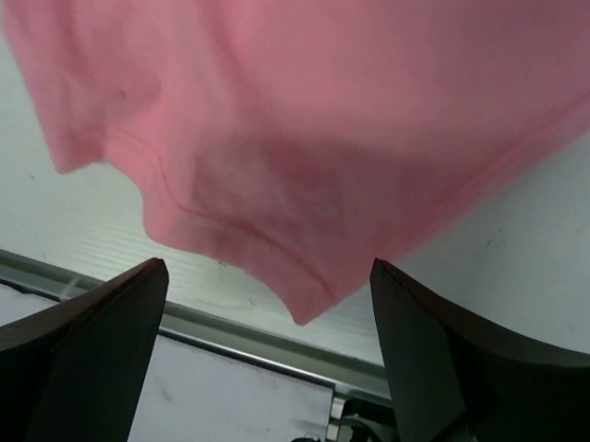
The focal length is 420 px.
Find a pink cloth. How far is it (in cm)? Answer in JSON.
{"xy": [305, 116], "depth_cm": 14.3}
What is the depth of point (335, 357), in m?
0.221
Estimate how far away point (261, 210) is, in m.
0.174
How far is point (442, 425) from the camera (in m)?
0.083
